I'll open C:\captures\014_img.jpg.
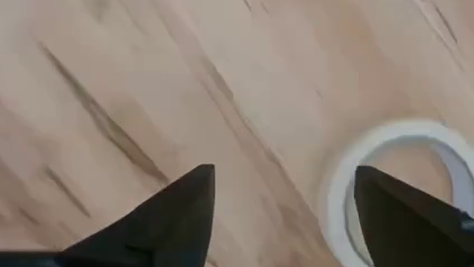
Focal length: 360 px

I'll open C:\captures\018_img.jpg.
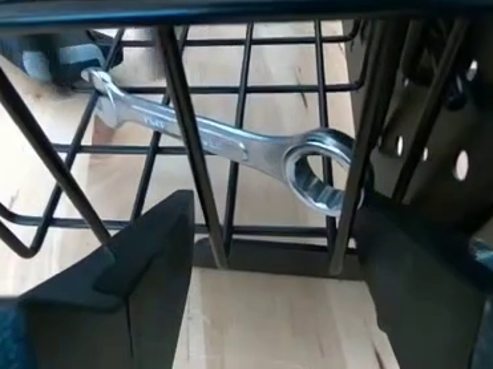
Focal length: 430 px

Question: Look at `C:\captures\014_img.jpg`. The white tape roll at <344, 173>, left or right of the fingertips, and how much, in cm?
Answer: right by 3.9

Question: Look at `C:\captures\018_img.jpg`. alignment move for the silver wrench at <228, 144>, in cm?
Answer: left by 1.2, up by 1.1

